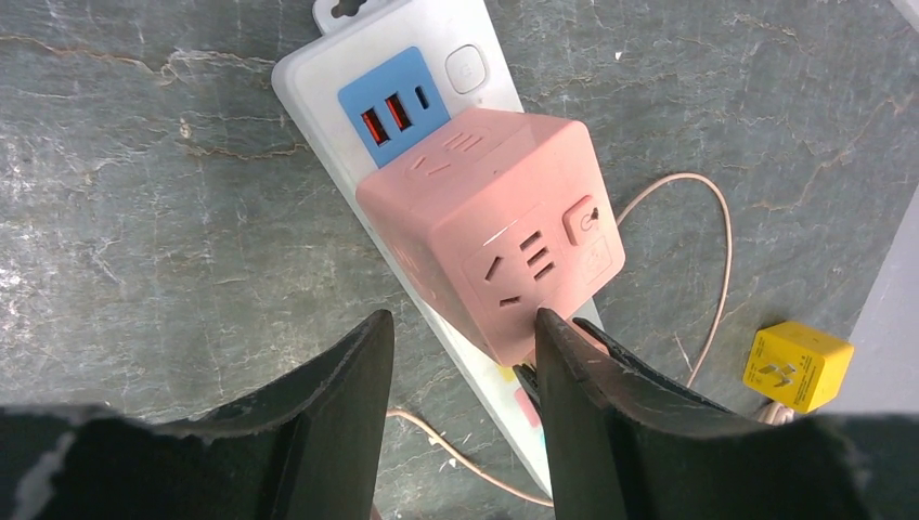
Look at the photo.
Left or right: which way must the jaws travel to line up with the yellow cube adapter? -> right
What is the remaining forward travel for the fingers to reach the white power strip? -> ~84 millimetres
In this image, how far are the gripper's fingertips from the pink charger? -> ~42 millimetres
